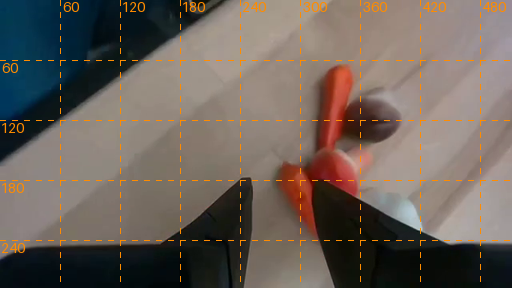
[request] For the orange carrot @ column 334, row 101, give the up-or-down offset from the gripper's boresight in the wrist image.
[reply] Around 2.8 centimetres up, I think.
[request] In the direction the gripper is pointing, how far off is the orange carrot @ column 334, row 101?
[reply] 5.0 centimetres forward.
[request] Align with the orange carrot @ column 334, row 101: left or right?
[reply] Hmm, right.
